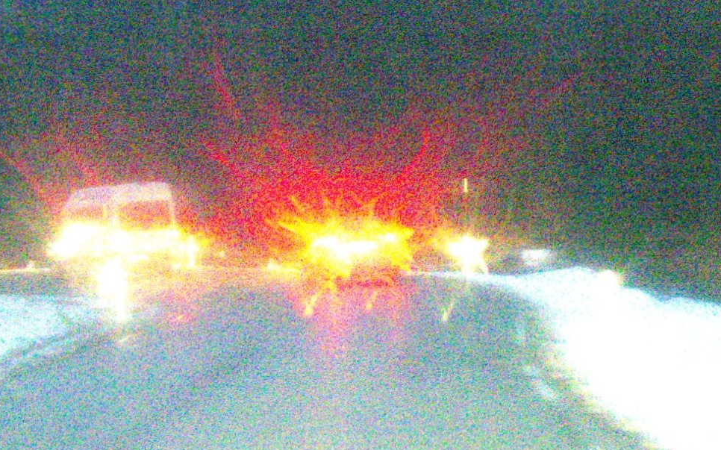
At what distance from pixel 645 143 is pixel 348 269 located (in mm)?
10600

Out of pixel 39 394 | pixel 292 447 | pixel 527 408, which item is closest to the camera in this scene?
pixel 292 447

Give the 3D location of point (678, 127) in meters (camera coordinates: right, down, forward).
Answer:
(7.44, -2.27, 59.93)

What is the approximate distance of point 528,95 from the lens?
67.7 m

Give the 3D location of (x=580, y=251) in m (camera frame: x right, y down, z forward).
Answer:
(5.33, 0.62, 61.98)

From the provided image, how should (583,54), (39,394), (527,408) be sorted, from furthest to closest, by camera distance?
(583,54) > (39,394) > (527,408)

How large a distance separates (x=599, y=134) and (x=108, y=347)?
74.6 ft

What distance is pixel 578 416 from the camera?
20074mm

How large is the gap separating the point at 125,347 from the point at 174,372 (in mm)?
919

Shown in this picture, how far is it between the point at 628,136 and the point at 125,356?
28.2 m

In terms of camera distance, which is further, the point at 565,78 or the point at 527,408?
the point at 565,78

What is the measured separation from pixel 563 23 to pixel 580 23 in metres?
0.42

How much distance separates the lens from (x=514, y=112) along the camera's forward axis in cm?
6482

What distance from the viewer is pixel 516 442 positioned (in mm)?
17370

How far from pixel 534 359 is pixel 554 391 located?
4.41m

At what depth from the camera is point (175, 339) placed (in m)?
40.0

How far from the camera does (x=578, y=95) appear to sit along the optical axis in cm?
6450

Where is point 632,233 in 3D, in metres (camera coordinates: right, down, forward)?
(6.91, 0.20, 64.91)

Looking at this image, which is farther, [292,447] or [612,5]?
[612,5]

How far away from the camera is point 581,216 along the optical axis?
204 ft

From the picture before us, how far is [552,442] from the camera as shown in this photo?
17.1 metres

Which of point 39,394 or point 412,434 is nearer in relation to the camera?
point 412,434

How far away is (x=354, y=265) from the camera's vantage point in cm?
5310
